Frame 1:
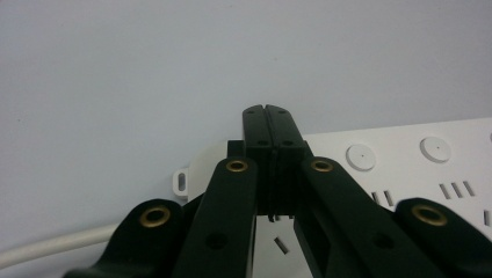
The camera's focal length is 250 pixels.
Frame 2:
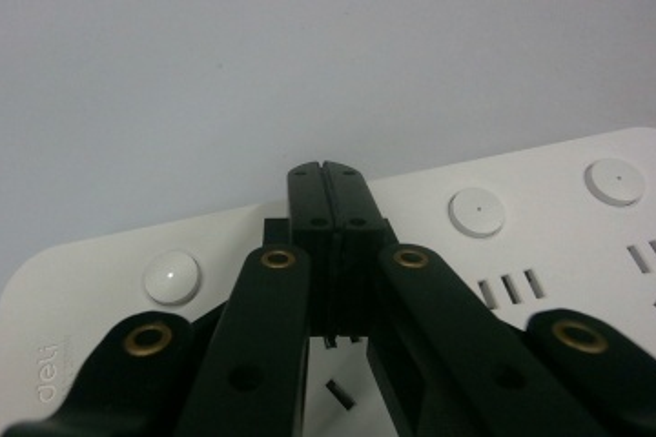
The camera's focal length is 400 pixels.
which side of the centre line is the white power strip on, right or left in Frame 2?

Right

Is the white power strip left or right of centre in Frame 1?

Right

